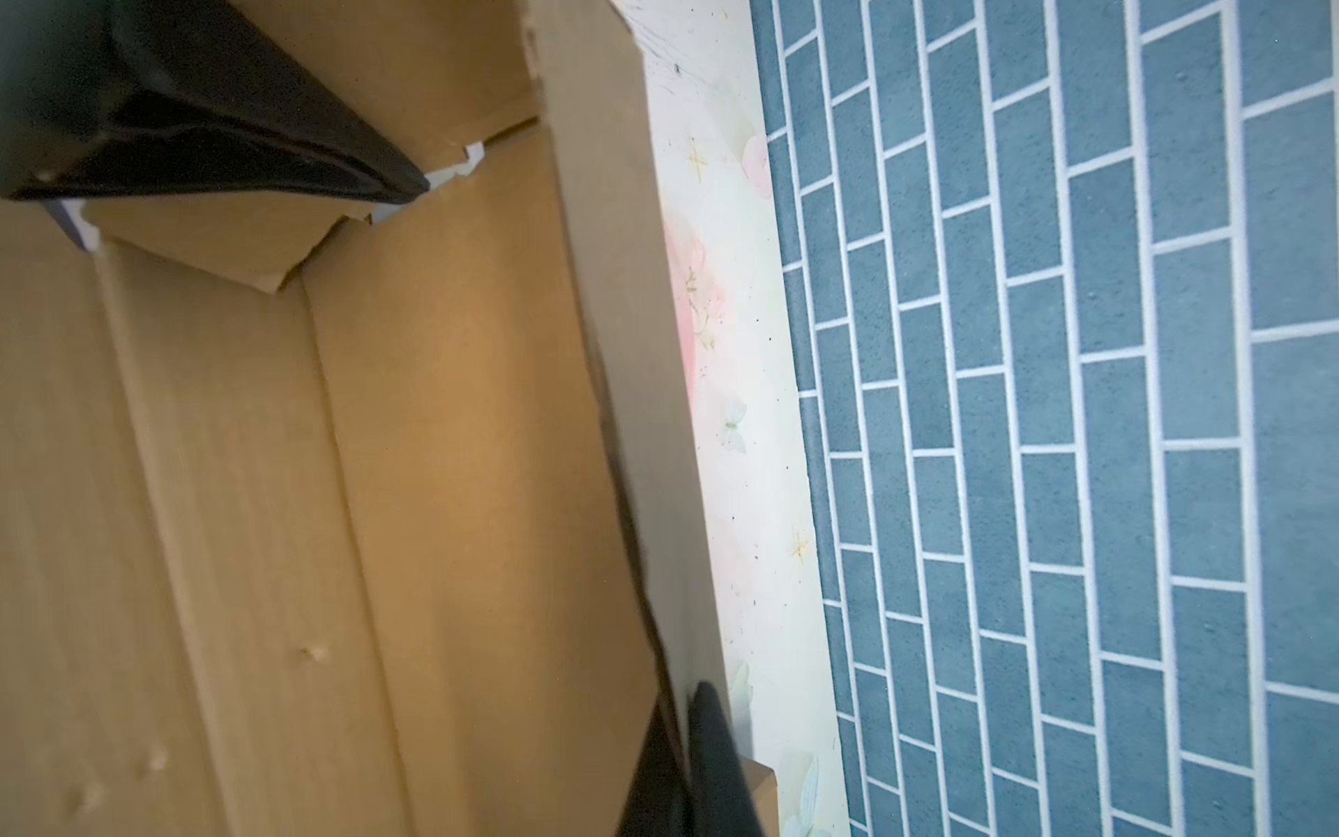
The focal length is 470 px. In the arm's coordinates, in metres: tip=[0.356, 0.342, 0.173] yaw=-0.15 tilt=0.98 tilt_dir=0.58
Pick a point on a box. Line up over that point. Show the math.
Box: at (351, 466)
Going straight down, the gripper lands at: (443, 616)
Offset right in the image ≈ -0.022 m
Offset up in the image ≈ 0.050 m
Image right, in the arm's axes = (cos(yaw), sin(yaw)) = (cos(-0.15), sin(-0.15)) = (0.989, -0.149)
Image up, in the arm's axes = (-sin(yaw), cos(yaw)) = (0.149, 0.989)
Move = offset right * image right + offset up * image up = -0.022 * (0.989, -0.149) + 0.050 * (0.149, 0.989) = (-0.014, 0.053) m
Target = tip + move = (0.356, 0.342) + (-0.014, 0.053) = (0.342, 0.395) m
Length of the move = sqrt((-0.014)^2 + 0.053^2) = 0.055 m
Lined up to begin with (within 0.02 m)? 0.055 >= 0.02, so no
